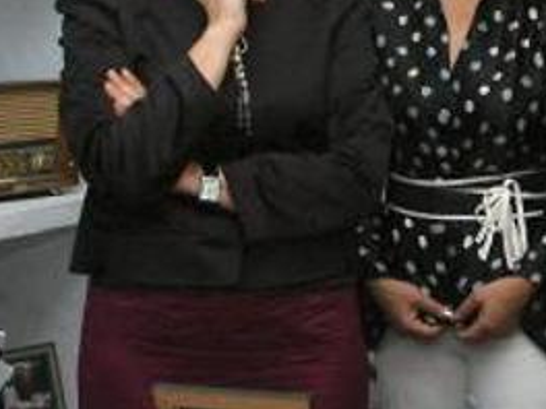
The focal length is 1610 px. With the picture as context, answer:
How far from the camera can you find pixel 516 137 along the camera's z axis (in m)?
2.51

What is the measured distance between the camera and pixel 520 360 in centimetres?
254

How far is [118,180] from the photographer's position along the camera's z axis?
2.18m

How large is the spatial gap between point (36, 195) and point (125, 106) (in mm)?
909

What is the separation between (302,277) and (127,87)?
363mm

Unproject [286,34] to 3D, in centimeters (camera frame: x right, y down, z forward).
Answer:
(2, -24, 230)

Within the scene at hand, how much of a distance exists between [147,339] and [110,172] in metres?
0.25

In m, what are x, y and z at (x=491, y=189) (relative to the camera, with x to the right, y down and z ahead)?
(0.34, -0.02, 2.52)

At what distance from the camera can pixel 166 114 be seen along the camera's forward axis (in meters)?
2.15

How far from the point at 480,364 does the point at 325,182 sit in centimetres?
52

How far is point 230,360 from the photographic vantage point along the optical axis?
226 centimetres

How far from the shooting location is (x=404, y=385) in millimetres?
2622

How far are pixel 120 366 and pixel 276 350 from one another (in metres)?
0.22

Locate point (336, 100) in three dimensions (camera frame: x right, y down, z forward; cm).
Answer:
(9, -15, 229)

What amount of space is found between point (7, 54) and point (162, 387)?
2109mm

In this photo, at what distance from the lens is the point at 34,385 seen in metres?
3.32

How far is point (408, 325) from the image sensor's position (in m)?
2.54

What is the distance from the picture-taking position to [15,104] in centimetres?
304
